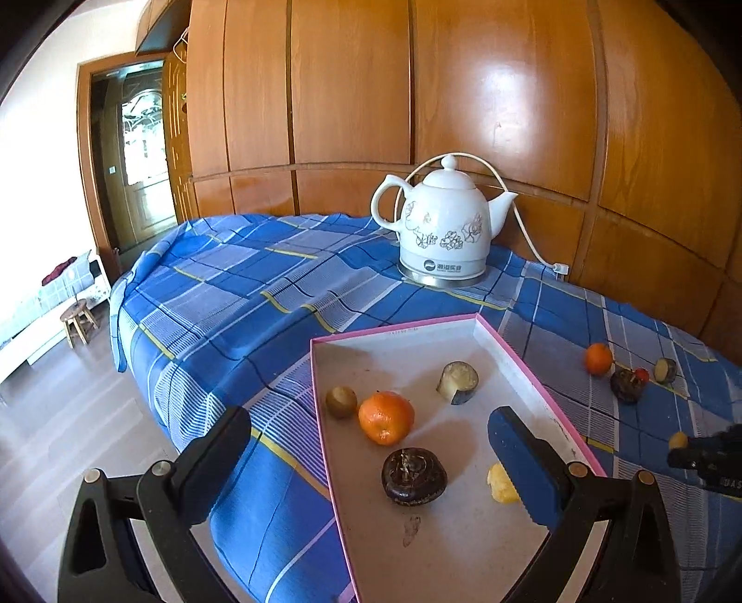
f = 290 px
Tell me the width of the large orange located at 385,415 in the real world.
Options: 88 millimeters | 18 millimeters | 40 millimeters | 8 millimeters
40 millimeters
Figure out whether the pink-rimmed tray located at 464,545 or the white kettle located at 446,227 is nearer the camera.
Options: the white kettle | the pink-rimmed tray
the pink-rimmed tray
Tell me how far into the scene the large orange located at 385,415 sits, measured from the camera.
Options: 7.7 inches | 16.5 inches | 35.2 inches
7.7 inches
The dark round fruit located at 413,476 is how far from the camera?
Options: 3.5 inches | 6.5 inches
6.5 inches
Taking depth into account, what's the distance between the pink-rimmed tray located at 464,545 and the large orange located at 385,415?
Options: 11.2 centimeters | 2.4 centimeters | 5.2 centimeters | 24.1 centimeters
11.2 centimeters
